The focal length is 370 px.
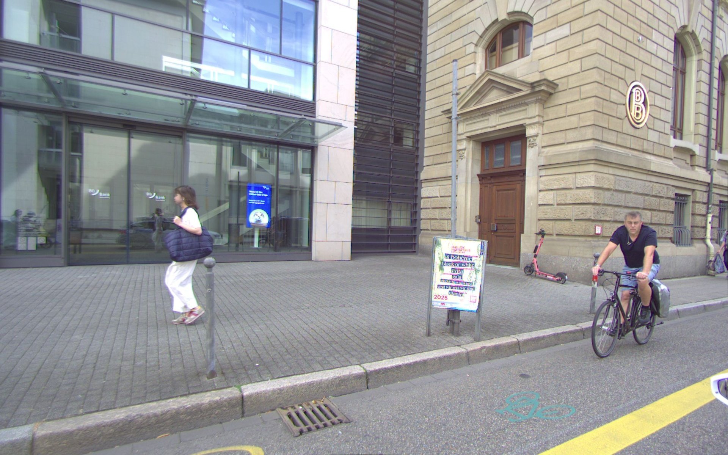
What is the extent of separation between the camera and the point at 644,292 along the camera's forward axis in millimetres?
5070

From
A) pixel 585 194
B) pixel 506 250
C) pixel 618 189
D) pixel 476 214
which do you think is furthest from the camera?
pixel 476 214

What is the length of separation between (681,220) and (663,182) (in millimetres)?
2143

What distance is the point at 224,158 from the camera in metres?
28.6

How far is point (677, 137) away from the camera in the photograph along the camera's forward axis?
41.9 feet

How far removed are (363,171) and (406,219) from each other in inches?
112

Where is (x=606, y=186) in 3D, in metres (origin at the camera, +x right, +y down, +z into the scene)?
(6.21, -1.10, 9.69)

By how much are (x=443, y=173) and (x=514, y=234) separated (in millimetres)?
3213

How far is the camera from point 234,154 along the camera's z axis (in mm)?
34593

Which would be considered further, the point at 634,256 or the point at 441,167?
the point at 441,167

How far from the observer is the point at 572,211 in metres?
9.58

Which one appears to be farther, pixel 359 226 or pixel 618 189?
pixel 359 226

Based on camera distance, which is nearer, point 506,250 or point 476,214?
point 506,250

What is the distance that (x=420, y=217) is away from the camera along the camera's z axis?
14225mm

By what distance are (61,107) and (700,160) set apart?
18.7 m

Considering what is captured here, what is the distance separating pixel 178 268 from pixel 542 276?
845 centimetres

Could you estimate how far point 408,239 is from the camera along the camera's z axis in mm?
14215

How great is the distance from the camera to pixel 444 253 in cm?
474

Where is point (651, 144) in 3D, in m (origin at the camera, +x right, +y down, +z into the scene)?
(8.39, -2.43, 11.01)

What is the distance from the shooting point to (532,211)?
34.1 ft

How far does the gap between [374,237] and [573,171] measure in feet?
21.6

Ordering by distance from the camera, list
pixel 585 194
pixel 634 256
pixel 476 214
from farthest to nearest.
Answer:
pixel 476 214, pixel 585 194, pixel 634 256

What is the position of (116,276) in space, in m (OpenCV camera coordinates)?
(-4.91, 0.88, 7.31)
